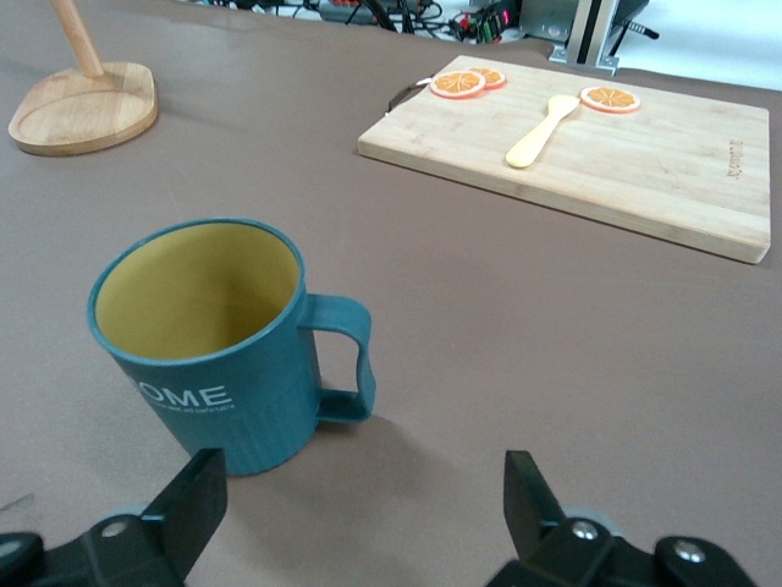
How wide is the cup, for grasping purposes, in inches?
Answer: The width across the cup works out to 3.1 inches.
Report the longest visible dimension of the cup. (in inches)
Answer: The span of the cup along its longest direction is 4.6 inches.
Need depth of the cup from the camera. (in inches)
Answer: The cup is at a depth of 9.7 inches.
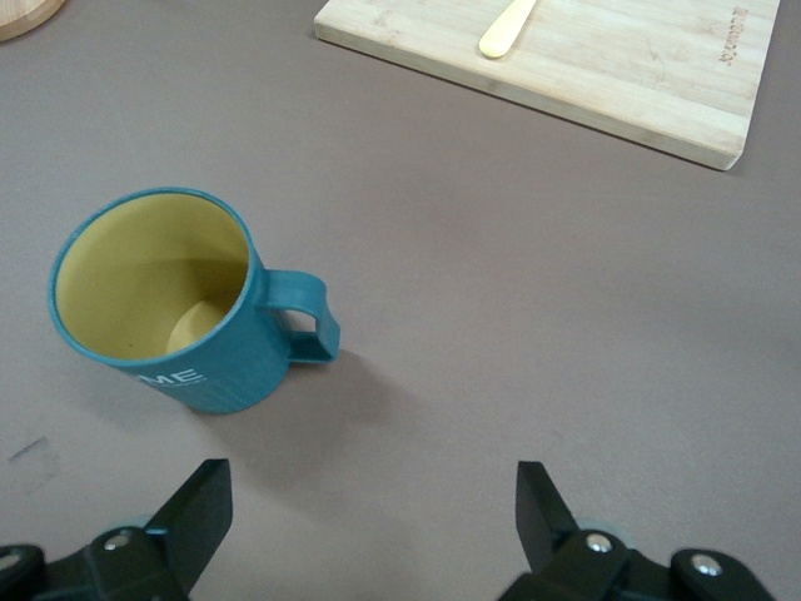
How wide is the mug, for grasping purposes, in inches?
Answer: The width across the mug works out to 3.1 inches.
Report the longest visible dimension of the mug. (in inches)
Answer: The span of the mug along its longest direction is 5.1 inches.
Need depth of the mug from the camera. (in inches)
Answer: The mug is at a depth of 10.4 inches.
